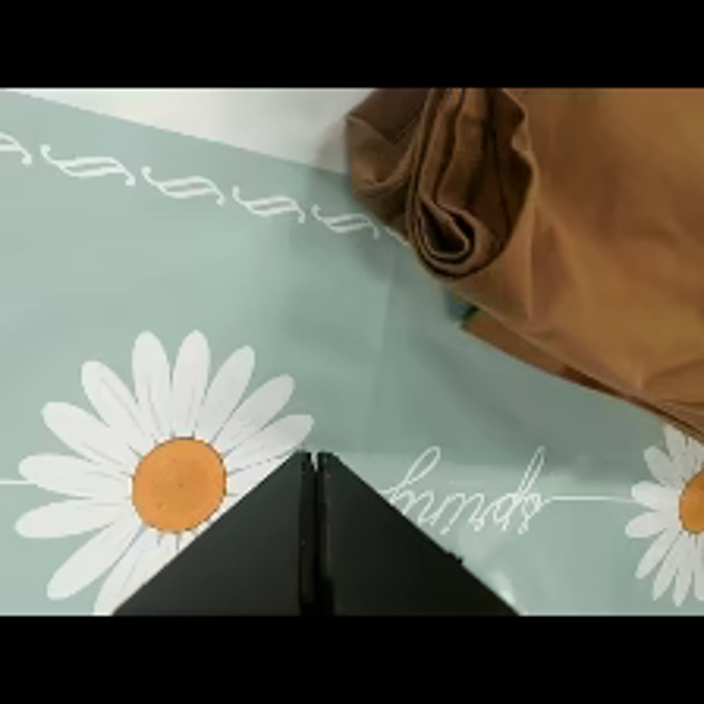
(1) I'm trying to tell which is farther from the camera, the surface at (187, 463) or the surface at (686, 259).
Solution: The surface at (686, 259).
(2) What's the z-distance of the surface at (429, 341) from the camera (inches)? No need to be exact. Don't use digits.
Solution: Thirteen inches.
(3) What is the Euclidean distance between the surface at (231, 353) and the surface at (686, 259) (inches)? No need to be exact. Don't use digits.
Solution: Eight inches.
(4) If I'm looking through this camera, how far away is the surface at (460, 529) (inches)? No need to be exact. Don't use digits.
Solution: Fourteen inches.
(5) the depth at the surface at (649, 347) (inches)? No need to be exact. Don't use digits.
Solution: Thirteen inches.
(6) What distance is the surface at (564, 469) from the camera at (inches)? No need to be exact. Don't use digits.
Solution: Fifteen inches.
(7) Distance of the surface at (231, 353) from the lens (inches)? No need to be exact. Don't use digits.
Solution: Twelve inches.
